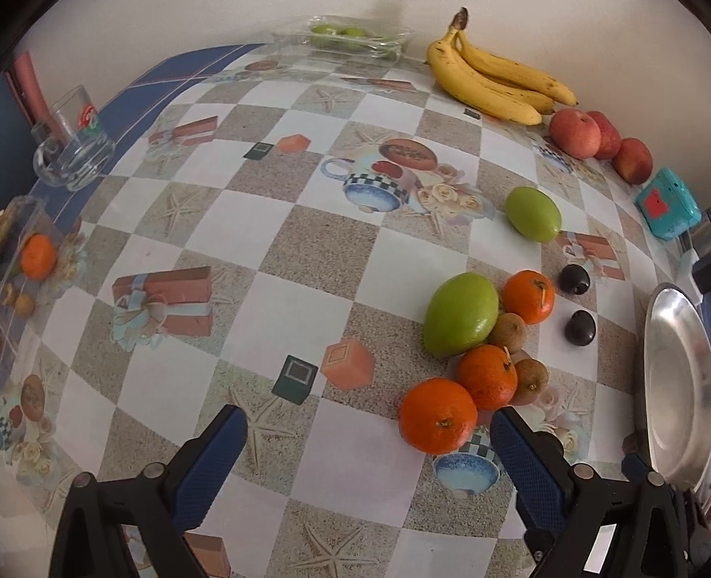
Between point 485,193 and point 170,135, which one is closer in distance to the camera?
point 485,193

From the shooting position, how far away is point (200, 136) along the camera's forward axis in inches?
9.86

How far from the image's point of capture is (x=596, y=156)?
0.998 feet

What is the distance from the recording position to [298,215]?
21.0 cm

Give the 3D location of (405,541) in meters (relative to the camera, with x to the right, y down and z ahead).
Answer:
(0.027, 0.141, 0.121)

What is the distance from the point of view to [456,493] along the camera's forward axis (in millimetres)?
134

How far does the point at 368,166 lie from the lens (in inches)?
9.29

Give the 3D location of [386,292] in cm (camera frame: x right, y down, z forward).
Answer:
(1.9, 0.2, 18.7)

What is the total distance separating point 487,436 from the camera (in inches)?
5.88

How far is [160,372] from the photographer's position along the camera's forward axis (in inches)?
6.08

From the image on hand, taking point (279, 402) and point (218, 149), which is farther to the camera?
point (218, 149)

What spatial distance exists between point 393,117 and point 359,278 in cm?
19.4

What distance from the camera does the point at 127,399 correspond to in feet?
0.47

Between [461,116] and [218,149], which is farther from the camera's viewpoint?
[461,116]

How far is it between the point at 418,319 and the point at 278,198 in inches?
5.40

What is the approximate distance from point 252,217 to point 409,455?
190mm

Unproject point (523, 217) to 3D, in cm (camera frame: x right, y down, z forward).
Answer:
(12.8, -5.8, 19.9)

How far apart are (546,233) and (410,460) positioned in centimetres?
19.0

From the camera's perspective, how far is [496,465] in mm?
141

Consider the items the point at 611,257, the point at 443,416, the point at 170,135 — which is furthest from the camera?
the point at 170,135

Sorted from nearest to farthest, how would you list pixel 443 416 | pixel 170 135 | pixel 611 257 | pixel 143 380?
1. pixel 443 416
2. pixel 143 380
3. pixel 611 257
4. pixel 170 135

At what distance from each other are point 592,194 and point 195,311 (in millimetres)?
414

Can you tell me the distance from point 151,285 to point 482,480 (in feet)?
0.84
